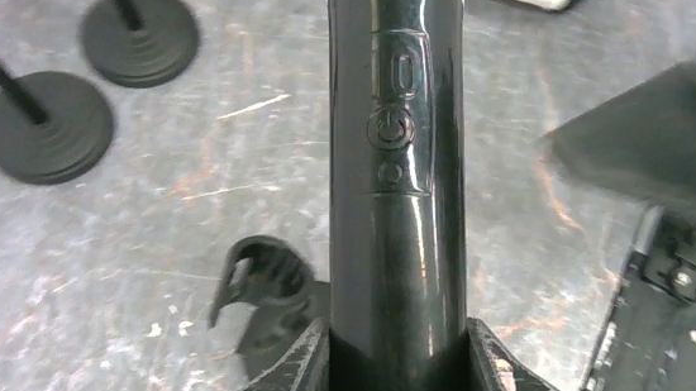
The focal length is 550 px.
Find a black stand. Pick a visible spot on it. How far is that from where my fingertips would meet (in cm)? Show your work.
Where the fingertips would meet: at (401, 328), depth ≈ 14.9 cm
Black stand: at (141, 29), depth ≈ 52.0 cm
Forward = object depth - fingertip depth = 52.0 - 14.9 = 37.1 cm
Right of the fingertips ≈ -25.4 cm
Down from the fingertips ≈ -23.9 cm
Total distance = √(forward² + right² + down²) = √(37.1² + (-25.4)² + (-23.9)²) = 50.9 cm
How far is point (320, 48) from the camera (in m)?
0.559
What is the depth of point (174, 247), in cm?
48.0
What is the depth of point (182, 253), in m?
0.479
